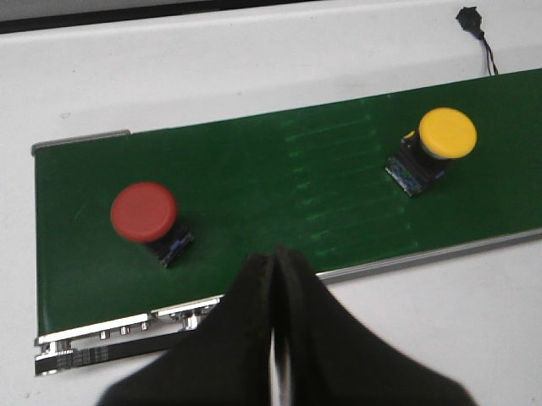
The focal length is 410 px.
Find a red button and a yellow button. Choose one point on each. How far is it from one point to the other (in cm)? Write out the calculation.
Red button: at (144, 209), depth ~ 26.1 cm
Yellow button: at (446, 130), depth ~ 28.7 cm
Gap across the image ~ 20.7 cm
Depth gap = 28.7 - 26.1 = 2.6 cm
Distance = sqrt(gap across the image**2 + depth gap**2) = sqrt(20.7**2 + 2.6**2) = 20.9 cm
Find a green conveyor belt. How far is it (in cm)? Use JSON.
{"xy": [292, 178], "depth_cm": 34.4}
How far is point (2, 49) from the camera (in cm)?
45.4
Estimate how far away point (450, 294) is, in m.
0.385
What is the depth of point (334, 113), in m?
0.367
